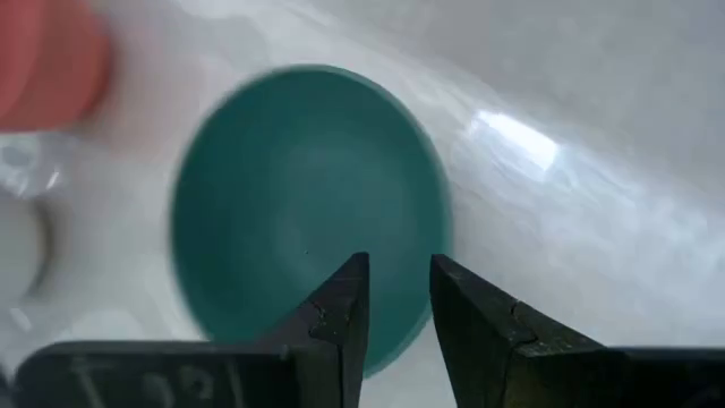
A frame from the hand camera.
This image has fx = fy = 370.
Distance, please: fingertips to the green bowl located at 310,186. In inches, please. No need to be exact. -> 5
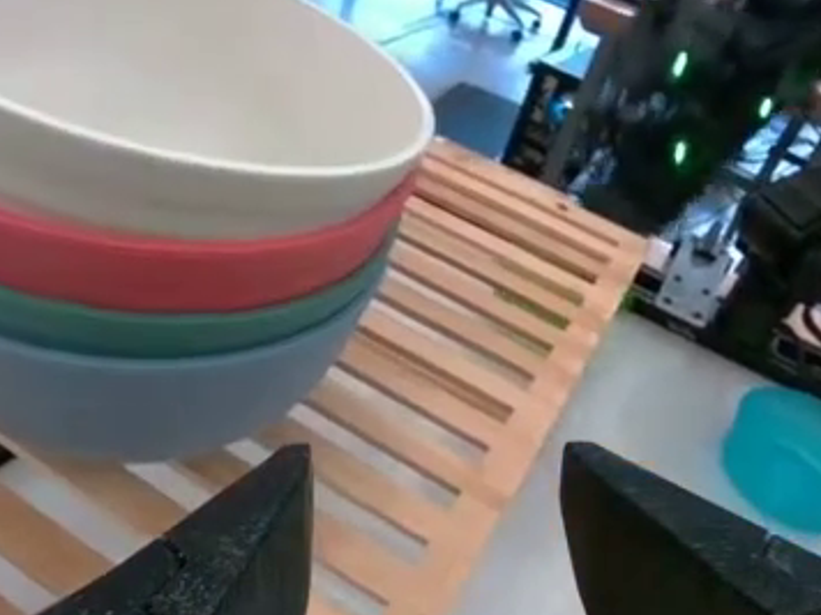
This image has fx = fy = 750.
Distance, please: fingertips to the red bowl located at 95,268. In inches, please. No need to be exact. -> 3
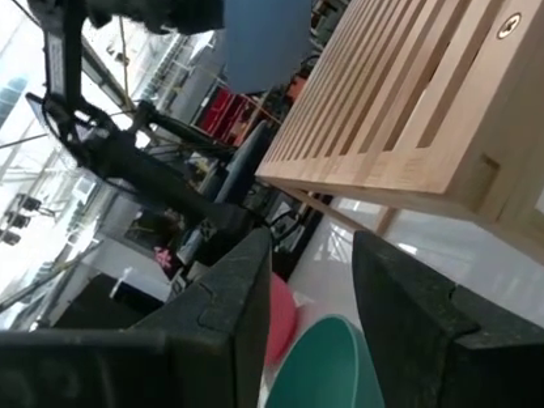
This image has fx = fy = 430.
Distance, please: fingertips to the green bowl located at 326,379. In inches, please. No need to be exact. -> 12
